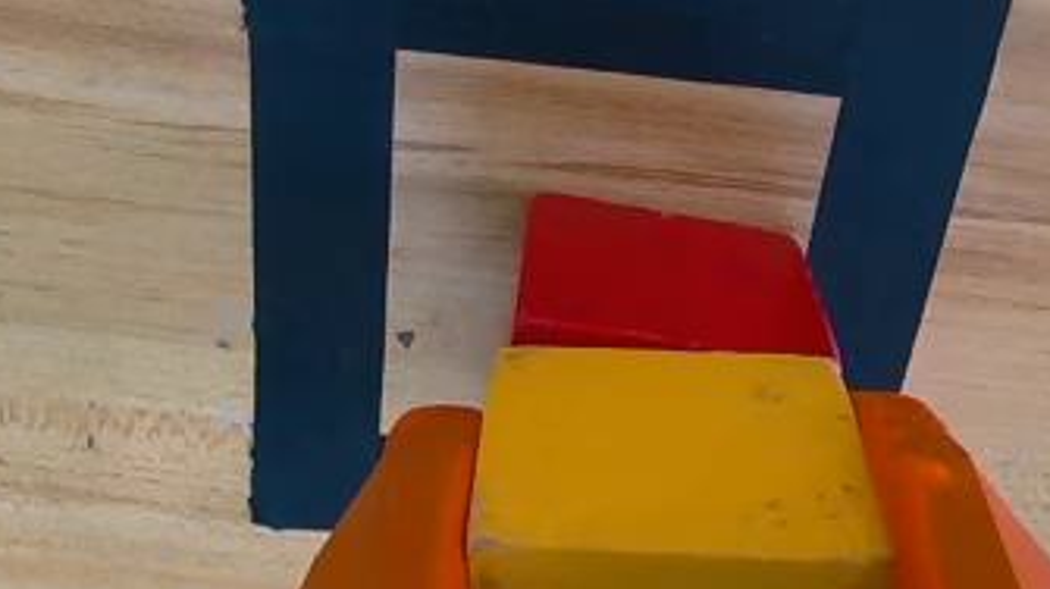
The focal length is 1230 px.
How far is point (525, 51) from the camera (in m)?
0.169
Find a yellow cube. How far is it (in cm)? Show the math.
Position in the image: (678, 549)
Edges: (468, 548), (888, 548)
Span in pixels = 888 - 468 = 420 px
True span ≈ 4.0 cm
Depth = focal length × true span / span in pixels = 1230 × 4.0 / 420 = 11.7 cm
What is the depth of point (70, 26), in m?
0.166
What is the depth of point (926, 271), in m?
0.186
